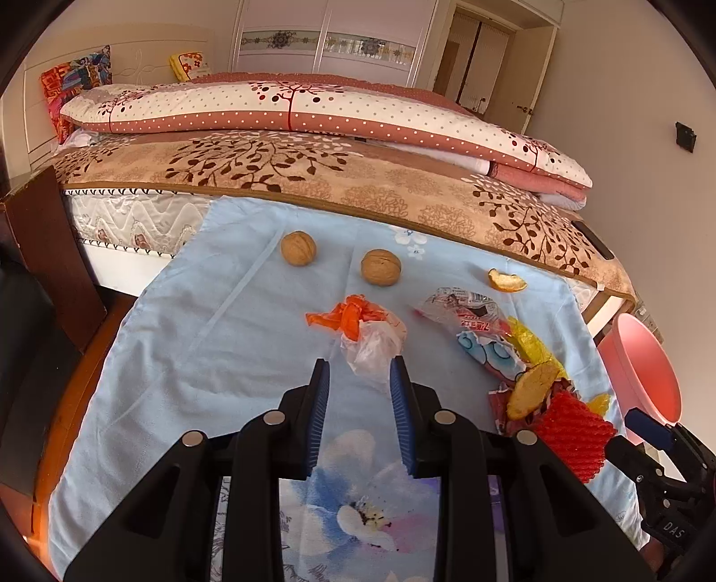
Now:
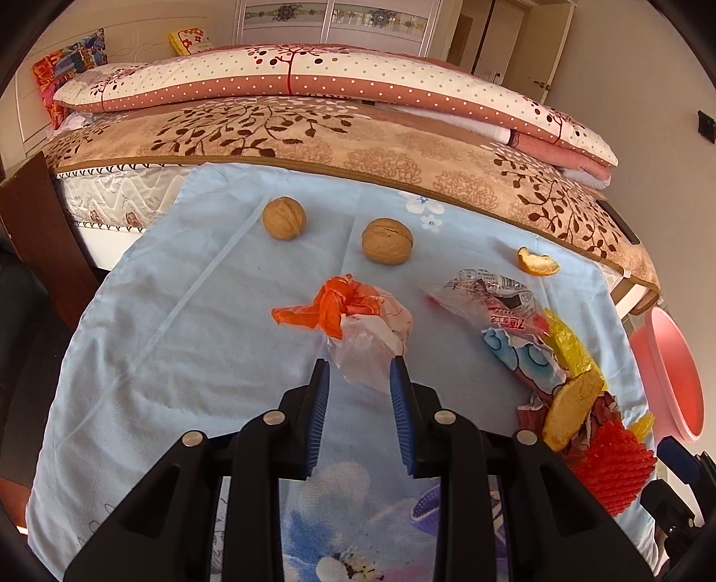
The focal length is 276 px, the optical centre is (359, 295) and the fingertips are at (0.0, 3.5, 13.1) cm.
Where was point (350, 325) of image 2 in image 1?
[367, 326]
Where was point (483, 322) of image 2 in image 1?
[457, 327]
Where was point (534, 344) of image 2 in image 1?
[497, 341]
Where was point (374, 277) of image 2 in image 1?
[373, 296]
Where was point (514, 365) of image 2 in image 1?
[483, 359]
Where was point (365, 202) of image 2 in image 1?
[362, 235]
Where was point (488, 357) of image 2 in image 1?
[462, 354]
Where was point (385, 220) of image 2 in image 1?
[379, 251]
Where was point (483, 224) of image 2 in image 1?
[460, 251]
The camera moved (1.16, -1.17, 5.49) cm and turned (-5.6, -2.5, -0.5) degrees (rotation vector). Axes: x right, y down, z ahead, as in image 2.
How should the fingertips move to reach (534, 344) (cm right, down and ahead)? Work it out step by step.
In image 1: (497, 341)
Lens distortion: large, but it mostly cancels out here
Corrected for the turn = (497, 341) rotated by (5.6, 2.5, 0.5) degrees = (510, 316)
Disparity in y = 316 - 344 = -28 px
Pixels from centre = 316 - 295 = 21 px
Depth = (focal length · move down - pixels from centre · move ahead) / disparity = (276 · (-1.17) - 21 · 5.49) / (-28) = (-322.92 - 115.29) / (-28) = -438.21 / (-28) = 15.7 cm
Right of the camera ≈ 11.9 cm
Down from the camera ≈ 3.3 cm
From the fingertips = (right, down, depth) - fingertips = (11.9, 3.3, 15.7) - (0.0, 3.5, 13.1) = (11.9, -0.2, 2.6) cm
Between the fingers? no
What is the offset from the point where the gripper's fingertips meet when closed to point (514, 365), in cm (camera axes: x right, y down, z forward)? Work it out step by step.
In image 1: (483, 359)
Lens distortion: large, but it mostly cancels out here
Corrected for the turn = (483, 359) rotated by (5.6, 2.5, 0.5) degrees = (495, 333)
Disparity in y = 333 - 365 = -32 px
Pixels from centre = 333 - 295 = 38 px
Depth = (focal length · move down - pixels from centre · move ahead) / disparity = (276 · (-1.17) - 38 · 5.49) / (-32) = (-322.92 - 208.62) / (-32) = -531.54 / (-32) = 16.6 cm
Right of the camera ≈ 10.8 cm
Down from the camera ≈ 4.8 cm
From the fingertips = (right, down, depth) - fingertips = (10.8, 4.8, 16.6) - (0.0, 3.5, 13.1) = (10.8, 1.3, 3.5) cm
Between the fingers? no
